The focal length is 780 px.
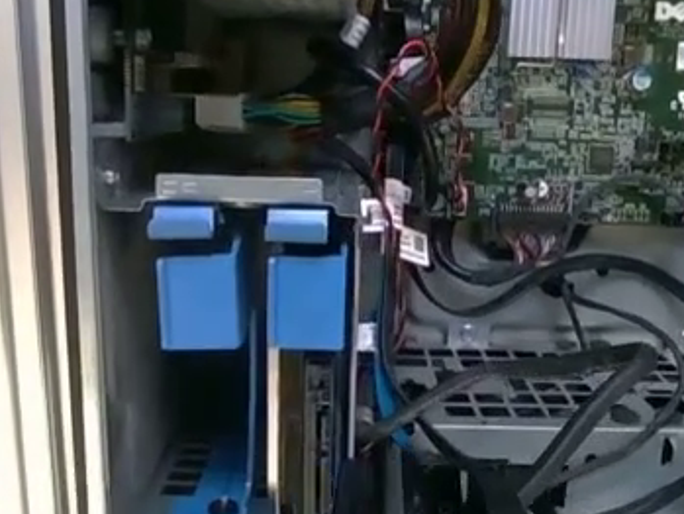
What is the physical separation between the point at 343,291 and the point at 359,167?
0.276 feet

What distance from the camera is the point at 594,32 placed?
0.32 metres

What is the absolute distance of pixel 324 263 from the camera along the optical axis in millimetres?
208

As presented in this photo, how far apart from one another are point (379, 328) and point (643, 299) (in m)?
0.15

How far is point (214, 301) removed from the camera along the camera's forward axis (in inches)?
8.30

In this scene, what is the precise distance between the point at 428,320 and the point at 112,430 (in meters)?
0.18

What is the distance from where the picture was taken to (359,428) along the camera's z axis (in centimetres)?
24.1

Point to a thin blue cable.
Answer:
[387,395]

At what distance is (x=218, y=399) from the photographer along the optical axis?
0.35 metres

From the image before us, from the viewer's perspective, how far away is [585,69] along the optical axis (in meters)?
0.33

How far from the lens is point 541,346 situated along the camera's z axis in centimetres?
36.6

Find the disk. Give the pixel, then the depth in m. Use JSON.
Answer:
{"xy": [214, 507], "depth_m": 0.259}

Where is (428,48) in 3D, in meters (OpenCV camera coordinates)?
(0.030, -0.072, 0.266)

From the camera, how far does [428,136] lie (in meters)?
0.26

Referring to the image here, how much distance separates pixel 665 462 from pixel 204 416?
18.7 centimetres

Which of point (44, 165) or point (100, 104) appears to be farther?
point (44, 165)

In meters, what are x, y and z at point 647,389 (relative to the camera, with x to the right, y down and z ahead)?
(0.125, 0.054, 0.314)

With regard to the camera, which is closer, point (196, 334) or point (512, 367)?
point (196, 334)

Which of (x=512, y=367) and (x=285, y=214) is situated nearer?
(x=285, y=214)
